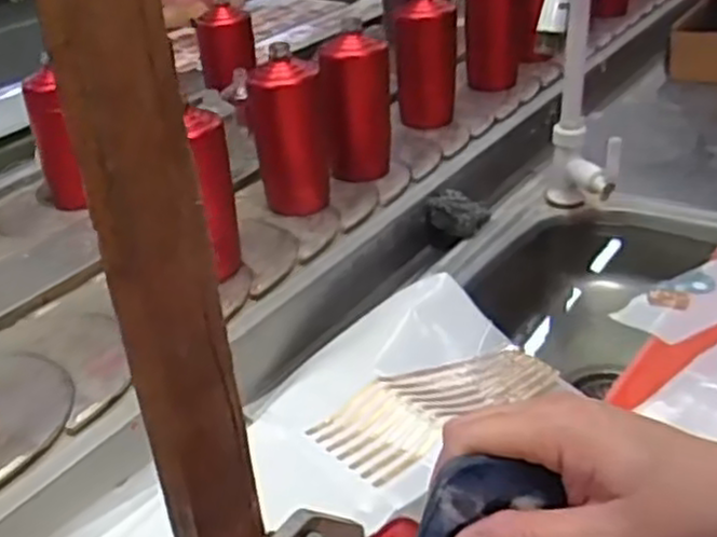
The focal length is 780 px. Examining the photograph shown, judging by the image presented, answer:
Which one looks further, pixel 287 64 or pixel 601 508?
pixel 287 64

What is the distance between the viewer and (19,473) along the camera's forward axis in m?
0.578

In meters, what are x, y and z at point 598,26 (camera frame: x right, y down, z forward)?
(0.430, -0.443, 1.457)

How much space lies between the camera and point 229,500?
35.6cm

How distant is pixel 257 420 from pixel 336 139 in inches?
15.92

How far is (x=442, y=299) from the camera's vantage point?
0.787 meters

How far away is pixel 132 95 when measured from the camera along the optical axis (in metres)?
0.260

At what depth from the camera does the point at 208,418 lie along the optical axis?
335mm

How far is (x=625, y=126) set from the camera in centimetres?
113.7

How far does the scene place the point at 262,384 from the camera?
729mm

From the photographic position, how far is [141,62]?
261mm

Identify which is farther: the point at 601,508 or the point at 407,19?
the point at 407,19

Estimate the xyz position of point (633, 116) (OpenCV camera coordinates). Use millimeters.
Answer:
(388, -221, 1168)

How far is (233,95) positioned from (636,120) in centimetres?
57.5

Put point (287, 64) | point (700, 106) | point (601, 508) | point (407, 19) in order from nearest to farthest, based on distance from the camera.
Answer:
point (601, 508)
point (287, 64)
point (407, 19)
point (700, 106)

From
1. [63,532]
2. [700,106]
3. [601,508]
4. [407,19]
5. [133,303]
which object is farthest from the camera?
[700,106]

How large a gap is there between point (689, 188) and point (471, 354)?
407 millimetres

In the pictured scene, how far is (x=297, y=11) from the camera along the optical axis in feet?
6.040

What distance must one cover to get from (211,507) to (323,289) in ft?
1.460

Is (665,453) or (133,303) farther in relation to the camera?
(665,453)

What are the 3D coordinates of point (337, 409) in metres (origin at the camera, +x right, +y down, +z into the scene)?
(-0.020, 0.114, 0.655)

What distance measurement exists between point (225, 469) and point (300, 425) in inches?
11.87

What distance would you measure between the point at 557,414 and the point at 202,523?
157 millimetres
